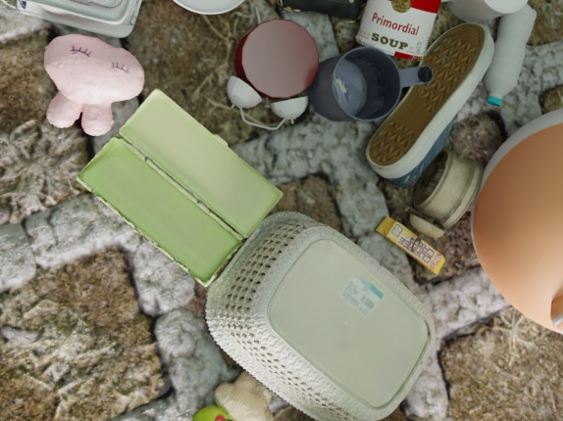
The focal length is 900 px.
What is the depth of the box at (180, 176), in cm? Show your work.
Edge pixels: (119, 129), (248, 237)
True size ≈ 18.5 cm
Size in pixels = √((248 - 119)² + (237 - 129)²) = 168 px
Distance from the camera = focal length · true size / size in pixels = 900 · 18.5 / 168 = 99.1 cm
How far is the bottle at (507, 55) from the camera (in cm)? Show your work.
Edge pixels: (524, 6), (496, 106)
True size ≈ 13.4 cm
Size in pixels = √((524 - 496)² + (106 - 6)²) = 104 px
Distance from the camera = focal length · true size / size in pixels = 900 · 13.4 / 104 = 116.0 cm
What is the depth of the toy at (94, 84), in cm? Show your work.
Edge pixels: (94, 37), (94, 136)
True size ≈ 10.7 cm
Size in pixels = 136 - 37 = 99 px
Distance from the camera = focal length · true size / size in pixels = 900 · 10.7 / 99 = 97.3 cm
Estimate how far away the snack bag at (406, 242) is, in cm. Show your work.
Edge pixels: (380, 221), (442, 268)
True size ≈ 9.5 cm
Size in pixels = √((442 - 380)² + (268 - 221)²) = 78 px
Distance from the camera = focal length · true size / size in pixels = 900 · 9.5 / 78 = 109.6 cm
